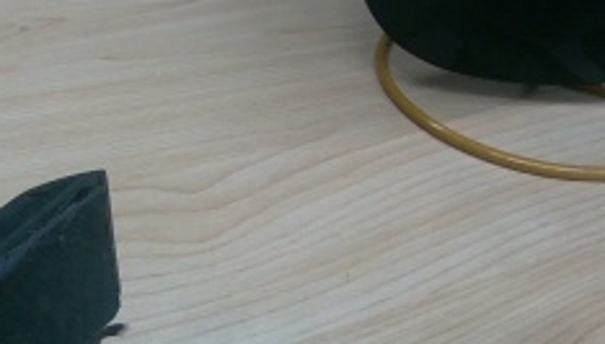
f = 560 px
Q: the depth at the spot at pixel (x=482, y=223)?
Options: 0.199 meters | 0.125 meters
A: 0.199 meters
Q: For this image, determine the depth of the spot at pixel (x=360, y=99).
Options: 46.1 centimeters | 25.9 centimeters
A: 25.9 centimeters
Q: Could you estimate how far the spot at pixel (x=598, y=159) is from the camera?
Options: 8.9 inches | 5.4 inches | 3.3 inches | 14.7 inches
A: 8.9 inches
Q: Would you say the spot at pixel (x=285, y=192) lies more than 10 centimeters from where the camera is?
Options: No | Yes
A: Yes
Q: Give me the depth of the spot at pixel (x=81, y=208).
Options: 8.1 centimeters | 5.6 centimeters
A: 8.1 centimeters
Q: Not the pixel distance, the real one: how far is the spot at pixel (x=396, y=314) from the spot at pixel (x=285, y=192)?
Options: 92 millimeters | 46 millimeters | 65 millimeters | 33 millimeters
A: 65 millimeters
